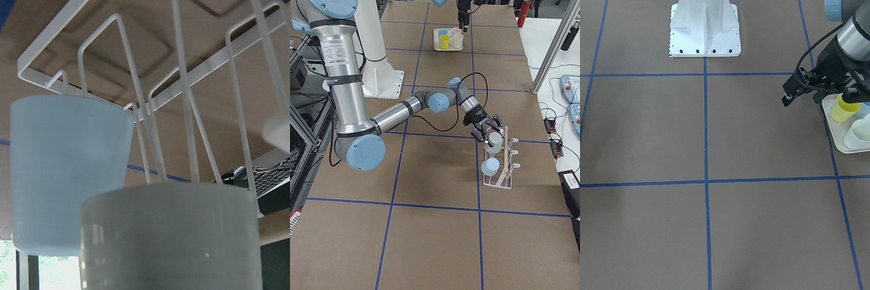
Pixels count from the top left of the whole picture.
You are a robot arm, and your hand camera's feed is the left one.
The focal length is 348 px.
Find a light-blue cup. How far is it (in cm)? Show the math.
Position in the image: (70, 172)
Edge pixels: (71, 96), (71, 255)
Apparent size = 255 − 96 = 159 px
Physical size ≈ 8.4 cm
Depth = focal length × physical size ÷ apparent size = 348 × 8.4 ÷ 159 = 18.4 cm
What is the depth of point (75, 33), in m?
0.26
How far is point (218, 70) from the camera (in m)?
0.32
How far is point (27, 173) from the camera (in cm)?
18.3
